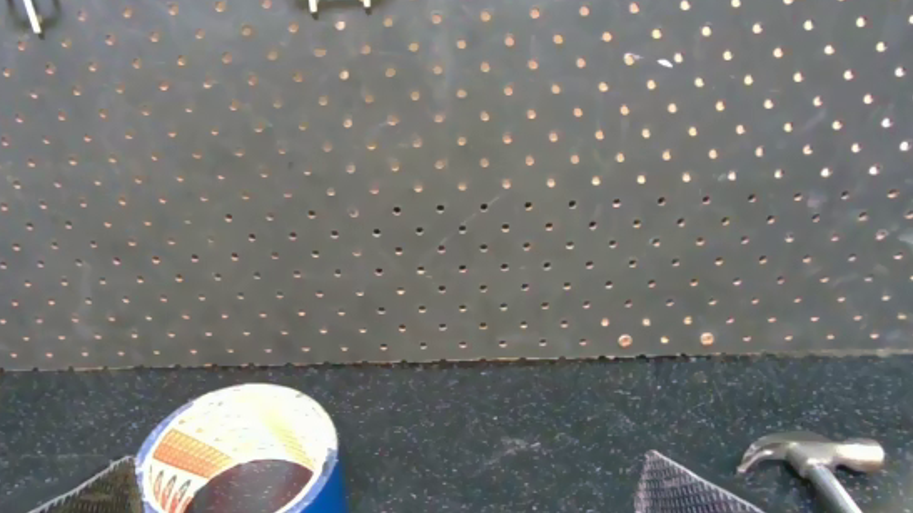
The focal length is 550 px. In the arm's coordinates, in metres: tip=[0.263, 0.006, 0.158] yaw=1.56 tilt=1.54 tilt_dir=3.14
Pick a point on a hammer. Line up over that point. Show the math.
Hammer: at (815, 460)
Going straight down, the gripper lands: below the image
Error right in the image ≈ 0.197 m
Error up in the image ≈ 0.121 m
Image right, in the arm's axes = (cos(yaw), sin(yaw)) = (cos(1.56), sin(1.56)) = (0.011, 1.000)
Image up, in the arm's axes = (-sin(yaw), cos(yaw)) = (-1.000, 0.011)
Move = error right × image right + error up × image up = 0.197 × (0.011, 1.000) + 0.121 × (-1.000, 0.011) = (-0.119, 0.198) m
Target = tip + move = (0.263, 0.006) + (-0.119, 0.198) = (0.144, 0.204) m
Length of the move = √((-0.119)² + 0.198²) = 0.231 m
Lined up before moving (within 0.02 m)? 0.231 ≥ 0.02, so no
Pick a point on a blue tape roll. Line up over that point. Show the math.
Blue tape roll: at (242, 478)
Going straight down, the gripper lands: below the image
Error right in the image ≈ -0.089 m
Error up in the image ≈ 0.131 m
Image right, in the arm's axes = (cos(yaw), sin(yaw)) = (cos(1.56), sin(1.56)) = (0.011, 1.000)
Image up, in the arm's axes = (-sin(yaw), cos(yaw)) = (-1.000, 0.011)
Move = error right × image right + error up × image up = -0.089 × (0.011, 1.000) + 0.131 × (-1.000, 0.011) = (-0.132, -0.088) m
Target = tip + move = (0.263, 0.006) + (-0.132, -0.088) = (0.131, -0.082) m
Length of the move = √((-0.132)² + (-0.088)²) = 0.159 m
Lined up before moving (within 0.02 m)? 0.159 ≥ 0.02, so no
